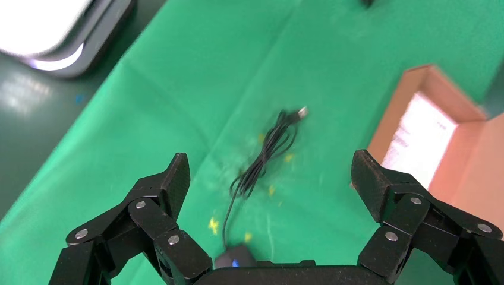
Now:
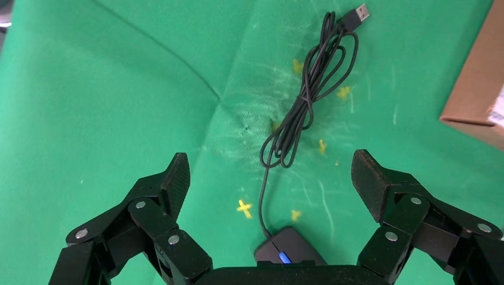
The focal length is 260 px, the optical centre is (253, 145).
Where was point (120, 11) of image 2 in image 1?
[163, 93]
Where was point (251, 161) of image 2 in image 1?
[223, 193]
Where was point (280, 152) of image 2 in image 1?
[243, 187]
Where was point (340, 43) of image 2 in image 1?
[287, 129]
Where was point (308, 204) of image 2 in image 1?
[257, 230]
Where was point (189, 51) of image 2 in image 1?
[197, 120]
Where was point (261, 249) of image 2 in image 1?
[220, 259]
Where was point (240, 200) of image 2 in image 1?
[211, 219]
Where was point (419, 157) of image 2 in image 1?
[336, 209]
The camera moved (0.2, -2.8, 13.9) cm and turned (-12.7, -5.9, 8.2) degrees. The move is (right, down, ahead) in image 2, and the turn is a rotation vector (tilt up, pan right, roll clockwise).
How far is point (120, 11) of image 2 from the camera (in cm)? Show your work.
Match in image 1: (163, 93)
Lens distortion: small
Corrected for the turn = (163, 93) rotated by (12.7, 5.9, -8.2) degrees = (176, 45)
Disparity in x = 176 - 120 = 56 px
Pixels from centre = 176 - 253 = -77 px
Depth = (focal length · move right - pixels from centre · move ahead) / disparity = (260 · 0.2 - (-77) · 13.9) / 56 = (52 - (-1070.3)) / 56 = 1122.3 / 56 = 20.0 cm
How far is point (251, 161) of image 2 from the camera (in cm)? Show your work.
Match in image 1: (223, 193)
Lens distortion: small
Corrected for the turn = (223, 193) rotated by (12.7, 5.9, -8.2) degrees = (253, 137)
Disparity in y = 137 - 161 = -24 px
Pixels from centre = 137 - 145 = -8 px
Depth = (focal length · move down - pixels from centre · move ahead) / disparity = (260 · (-2.8) - (-8) · 13.9) / (-24) = (-728 - (-111.2)) / (-24) = -616.8 / (-24) = 25.7 cm
